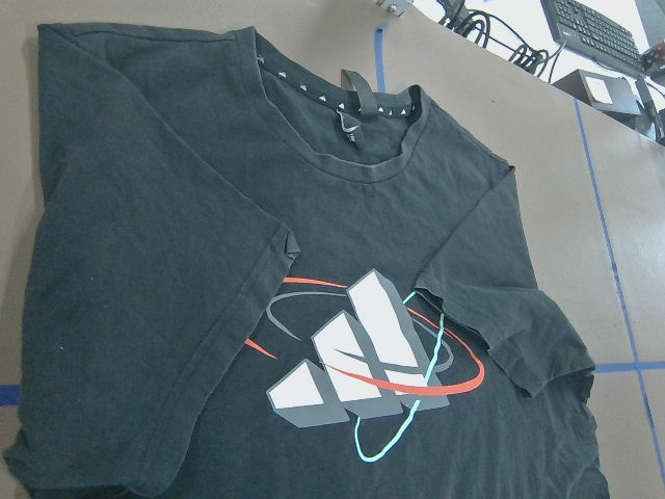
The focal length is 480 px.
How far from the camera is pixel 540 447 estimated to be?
0.456 m

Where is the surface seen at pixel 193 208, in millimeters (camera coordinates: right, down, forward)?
(-93, -29, 322)

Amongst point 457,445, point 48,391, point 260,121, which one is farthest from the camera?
point 457,445

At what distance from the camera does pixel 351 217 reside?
401 mm

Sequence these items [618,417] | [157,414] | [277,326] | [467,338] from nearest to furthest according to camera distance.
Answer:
[157,414]
[277,326]
[467,338]
[618,417]

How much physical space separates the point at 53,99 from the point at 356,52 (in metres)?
0.281

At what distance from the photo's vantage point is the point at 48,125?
28.3cm

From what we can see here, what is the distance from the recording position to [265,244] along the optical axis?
346 millimetres

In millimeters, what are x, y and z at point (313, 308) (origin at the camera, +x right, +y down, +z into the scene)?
(-15, 41, 357)

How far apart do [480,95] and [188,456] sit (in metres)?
0.504

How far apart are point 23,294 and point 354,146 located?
276mm

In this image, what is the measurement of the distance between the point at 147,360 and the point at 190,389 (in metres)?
0.031

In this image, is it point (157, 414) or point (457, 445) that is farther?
point (457, 445)

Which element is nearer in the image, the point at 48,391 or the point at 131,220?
the point at 48,391

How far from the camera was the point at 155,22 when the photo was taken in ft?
1.142

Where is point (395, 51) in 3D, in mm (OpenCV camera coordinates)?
(65, -210, 505)

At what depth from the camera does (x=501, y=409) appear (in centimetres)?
44.1

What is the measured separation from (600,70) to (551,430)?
94.4 centimetres

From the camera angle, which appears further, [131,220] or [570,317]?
[570,317]

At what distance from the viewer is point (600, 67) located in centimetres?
110.6

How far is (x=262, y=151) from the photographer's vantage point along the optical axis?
14.43 inches

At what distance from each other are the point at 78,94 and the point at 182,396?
194 mm

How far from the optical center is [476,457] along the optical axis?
0.405 metres
